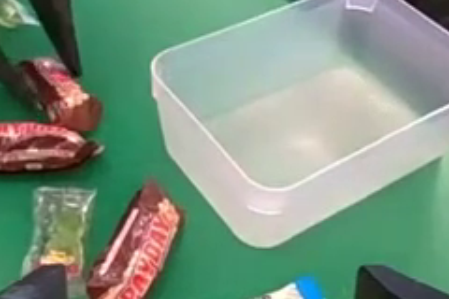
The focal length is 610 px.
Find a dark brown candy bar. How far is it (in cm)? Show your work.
Location: (124, 273)
Edges: (107, 248), (157, 273)
Size in pixels = √((157 − 107)² + (273 − 248)²) = 56 px
Real size ≈ 3.0 cm
Distance from the camera = focal length × real size ÷ size in pixels = 610 × 3.0 ÷ 56 = 32.7 cm
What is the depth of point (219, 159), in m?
0.33
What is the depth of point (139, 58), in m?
0.47
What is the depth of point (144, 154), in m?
0.41
